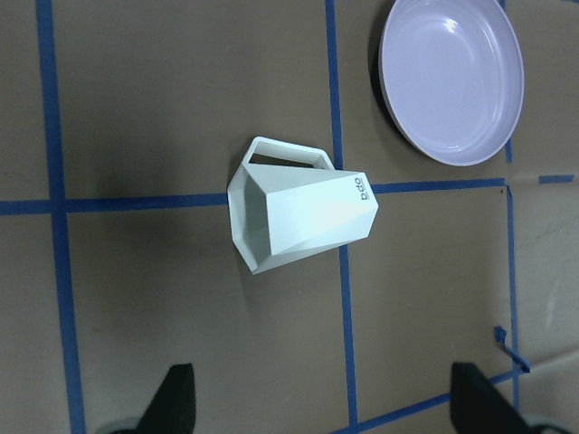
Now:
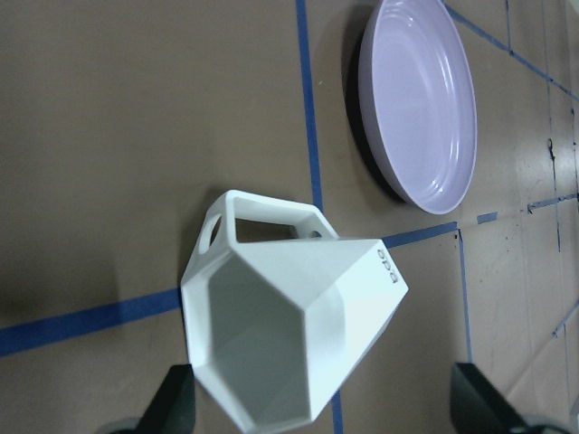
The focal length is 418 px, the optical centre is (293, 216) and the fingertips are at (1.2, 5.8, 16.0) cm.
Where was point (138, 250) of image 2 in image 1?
[203, 168]
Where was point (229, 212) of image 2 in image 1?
[251, 149]
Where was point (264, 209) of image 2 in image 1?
[284, 150]
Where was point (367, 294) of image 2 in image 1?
[330, 200]
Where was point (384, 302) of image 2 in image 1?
[347, 209]
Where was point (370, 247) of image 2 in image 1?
[348, 175]
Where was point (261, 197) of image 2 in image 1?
[280, 142]
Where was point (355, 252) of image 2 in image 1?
[332, 176]
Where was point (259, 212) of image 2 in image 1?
[281, 152]
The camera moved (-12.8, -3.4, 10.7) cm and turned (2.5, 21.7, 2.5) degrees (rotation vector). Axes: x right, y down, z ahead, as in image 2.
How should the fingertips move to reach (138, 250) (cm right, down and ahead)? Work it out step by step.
In image 1: (203, 168)
Lens distortion: small
With the camera's turn undone = (203, 168) rotated by (-2.5, -21.7, -2.5) degrees = (11, 188)
Shift in x = 11 - 138 = -127 px
Pixels from centre = 11 - 293 = -282 px
Depth = (focal length * move right - pixels from centre * move ahead) / shift = (418 * (-12.8) - (-282) * 10.7) / (-127) = (-5350.4 - (-3017.4)) / (-127) = -2333 / (-127) = 18.4 cm
Right of the camera = (x - centre x) * depth / focal length = (138 - 293) * 18.4 / 418 = -6.8 cm
Down from the camera = (y - centre y) * depth / focal length = (250 - 216) * 18.4 / 418 = 1.5 cm
From the fingertips = (right, down, depth) - fingertips = (-6.8, 1.5, 18.4) - (1.2, 5.8, 16.0) = (-8.0, -4.3, 2.4) cm
Between the fingers? no
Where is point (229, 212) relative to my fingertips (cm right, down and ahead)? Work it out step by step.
In image 1: (251, 149)
Lens distortion: small
With the camera's turn undone = (251, 149) rotated by (-2.5, -21.7, -2.5) degrees = (74, 167)
Shift in x = 74 - 229 = -155 px
Pixels from centre = 74 - 293 = -219 px
Depth = (focal length * move right - pixels from centre * move ahead) / shift = (418 * (-12.8) - (-219) * 10.7) / (-155) = (-5350.4 - (-2343.3)) / (-155) = -3007.1 / (-155) = 19.4 cm
Right of the camera = (x - centre x) * depth / focal length = (229 - 293) * 19.4 / 418 = -3.0 cm
Down from the camera = (y - centre y) * depth / focal length = (212 - 216) * 19.4 / 418 = -0.2 cm
From the fingertips = (right, down, depth) - fingertips = (-3.0, -0.2, 19.4) - (1.2, 5.8, 16.0) = (-4.2, -6.0, 3.4) cm
Between the fingers? no
